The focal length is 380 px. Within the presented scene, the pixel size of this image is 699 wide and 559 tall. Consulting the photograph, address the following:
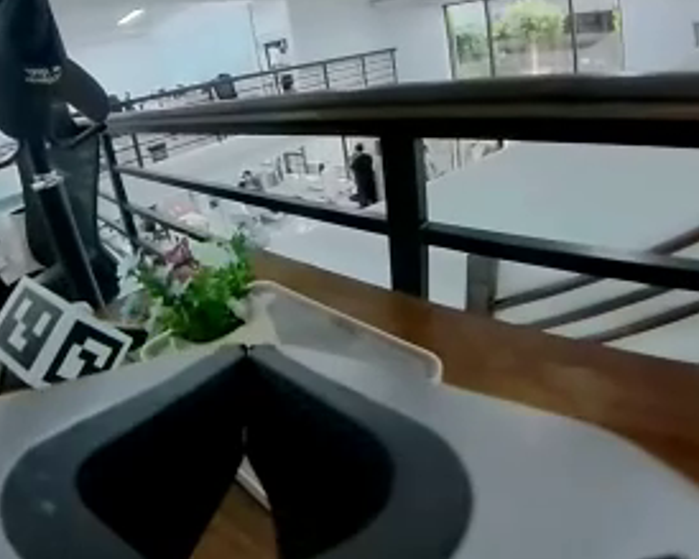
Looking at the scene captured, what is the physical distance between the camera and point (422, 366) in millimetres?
445

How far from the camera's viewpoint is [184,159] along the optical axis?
390.3 cm

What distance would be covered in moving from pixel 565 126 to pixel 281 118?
0.46 m

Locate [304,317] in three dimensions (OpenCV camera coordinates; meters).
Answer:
(-0.058, 0.052, 0.530)

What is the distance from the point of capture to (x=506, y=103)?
0.44m

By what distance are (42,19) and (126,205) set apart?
122.9 cm

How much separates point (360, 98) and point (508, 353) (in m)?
0.40

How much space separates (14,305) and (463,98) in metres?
0.53

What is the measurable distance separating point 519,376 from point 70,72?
753 millimetres

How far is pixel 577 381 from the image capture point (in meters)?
0.42

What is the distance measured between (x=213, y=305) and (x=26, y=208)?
1409 millimetres

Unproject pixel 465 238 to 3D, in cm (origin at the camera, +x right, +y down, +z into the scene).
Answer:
(17.6, -5.7, 59.9)

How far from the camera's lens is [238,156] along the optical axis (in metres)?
4.18

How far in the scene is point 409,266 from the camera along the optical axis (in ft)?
2.19

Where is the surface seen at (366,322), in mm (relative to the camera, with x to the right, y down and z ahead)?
(22, 57, 532)

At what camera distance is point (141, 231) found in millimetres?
1595

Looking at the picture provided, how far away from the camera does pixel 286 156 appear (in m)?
4.45

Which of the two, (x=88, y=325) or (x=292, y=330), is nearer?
(x=88, y=325)

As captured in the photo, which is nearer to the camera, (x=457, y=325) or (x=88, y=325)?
(x=88, y=325)

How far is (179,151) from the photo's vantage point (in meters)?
3.88
